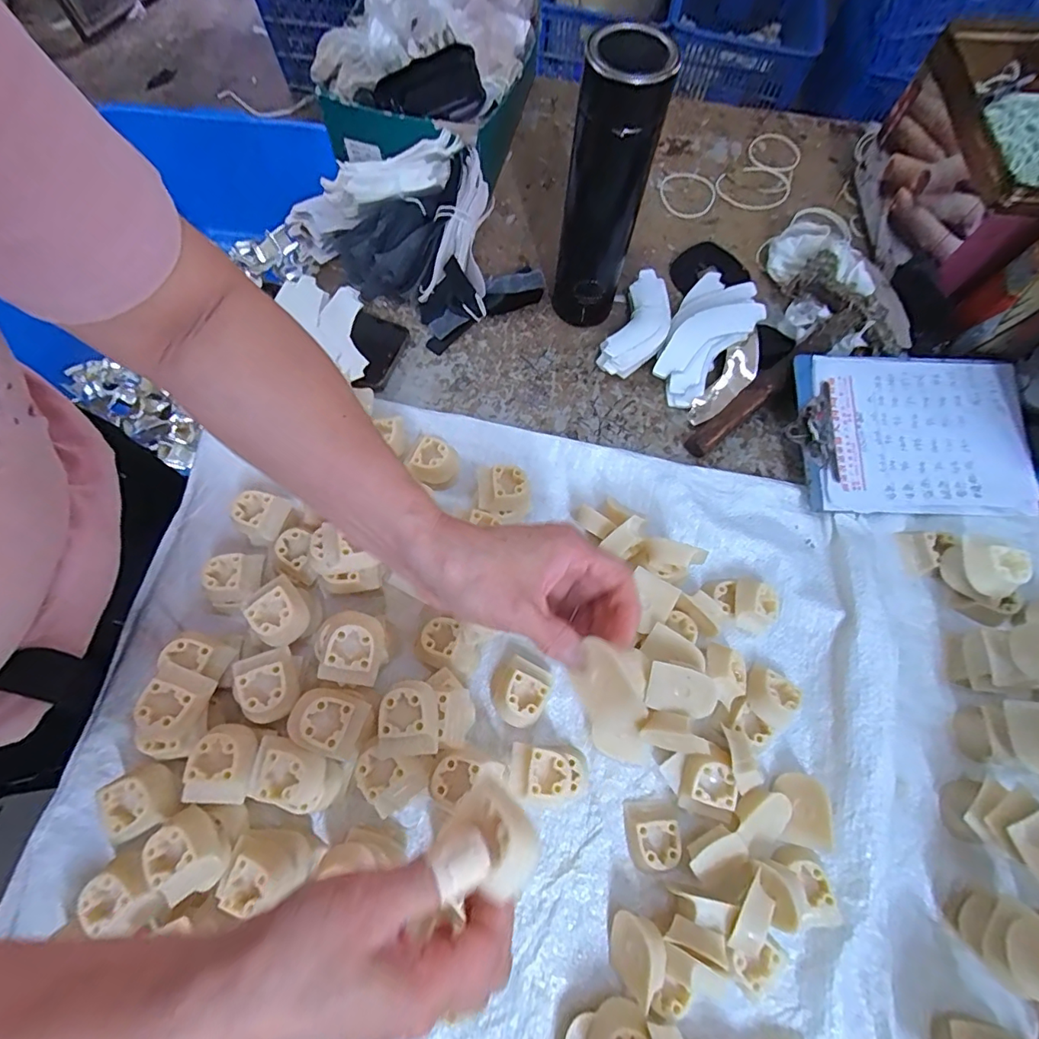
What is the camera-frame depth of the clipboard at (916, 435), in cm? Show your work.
Edge pixels: (802, 446), (1028, 449)
Actual size across the view ≈ 21.0 cm
Apparent size = √((1028 − 802)² + (449 − 446)²) = 226 px
Focal length ≈ 500 px
Depth = focal length × actual size ÷ apparent size = 500 × 21.0 ÷ 226 = 46.5 cm
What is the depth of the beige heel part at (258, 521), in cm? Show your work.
Edge pixels: (232, 502), (284, 527)
Actual size across the view ≈ 4.9 cm
Apparent size = √((284 − 232)² + (527 − 502)²) = 58 px
Depth = focal length × actual size ÷ apparent size = 500 × 4.9 ÷ 58 = 42.2 cm
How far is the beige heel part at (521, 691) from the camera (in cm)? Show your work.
Edge pixels: (533, 663), (504, 721)
Actual size across the view ≈ 5.0 cm
Apparent size = √((533 − 504)² + (721 − 663)²) = 65 px
Depth = focal length × actual size ÷ apparent size = 500 × 5.0 ÷ 65 = 38.5 cm
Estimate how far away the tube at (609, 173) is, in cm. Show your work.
Edge pixels: (637, 23), (592, 327)
Actual size across the view ≈ 26.4 cm
Apparent size = √((637 − 592)² + (327 − 23)²) = 307 px
Depth = focal length × actual size ÷ apparent size = 500 × 26.4 ÷ 307 = 43.0 cm
